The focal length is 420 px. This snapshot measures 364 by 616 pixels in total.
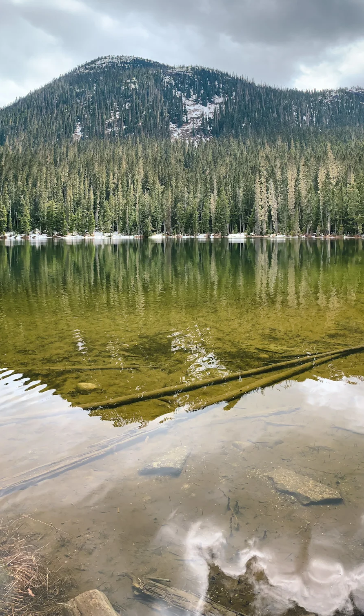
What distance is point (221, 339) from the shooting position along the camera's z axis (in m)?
12.8

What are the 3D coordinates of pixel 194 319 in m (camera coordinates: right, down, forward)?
(0.47, 0.41, 15.78)

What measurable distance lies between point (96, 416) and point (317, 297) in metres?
15.1

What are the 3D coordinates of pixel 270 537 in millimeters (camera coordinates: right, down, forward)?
(967, 2497, 4720)

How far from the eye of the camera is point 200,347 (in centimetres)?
1202

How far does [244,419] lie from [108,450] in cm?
250

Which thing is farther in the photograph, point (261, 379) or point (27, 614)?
point (261, 379)

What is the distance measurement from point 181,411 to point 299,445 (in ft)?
7.47

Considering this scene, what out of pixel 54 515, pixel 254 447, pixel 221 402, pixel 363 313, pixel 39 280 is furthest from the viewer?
pixel 39 280

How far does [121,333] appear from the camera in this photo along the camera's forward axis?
13888 millimetres

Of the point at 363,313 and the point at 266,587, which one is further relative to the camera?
the point at 363,313

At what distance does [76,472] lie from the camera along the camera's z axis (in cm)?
607

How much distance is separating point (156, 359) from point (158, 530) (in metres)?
6.27

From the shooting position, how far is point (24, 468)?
619cm

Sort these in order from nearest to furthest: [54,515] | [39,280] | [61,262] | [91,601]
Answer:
[91,601], [54,515], [39,280], [61,262]

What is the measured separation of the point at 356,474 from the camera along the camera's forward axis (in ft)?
19.3

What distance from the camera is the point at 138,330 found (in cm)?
1416

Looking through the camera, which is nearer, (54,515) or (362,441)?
(54,515)

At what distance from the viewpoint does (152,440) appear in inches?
273

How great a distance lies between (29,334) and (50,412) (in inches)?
254

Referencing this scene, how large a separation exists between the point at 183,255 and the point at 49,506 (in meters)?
47.8

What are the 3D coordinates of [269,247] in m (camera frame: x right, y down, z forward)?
(14.39, -9.80, 68.59)

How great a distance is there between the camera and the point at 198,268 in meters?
35.2
